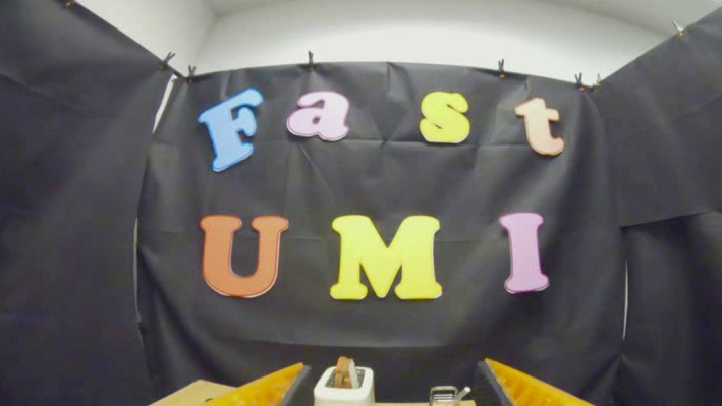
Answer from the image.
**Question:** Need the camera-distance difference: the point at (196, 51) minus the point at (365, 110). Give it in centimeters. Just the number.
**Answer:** 54.3

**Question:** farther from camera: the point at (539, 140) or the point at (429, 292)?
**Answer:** point at (539, 140)

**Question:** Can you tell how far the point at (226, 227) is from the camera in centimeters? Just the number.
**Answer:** 106.5

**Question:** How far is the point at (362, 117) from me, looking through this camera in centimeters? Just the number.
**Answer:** 118.1

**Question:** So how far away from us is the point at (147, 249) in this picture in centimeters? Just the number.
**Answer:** 101.0

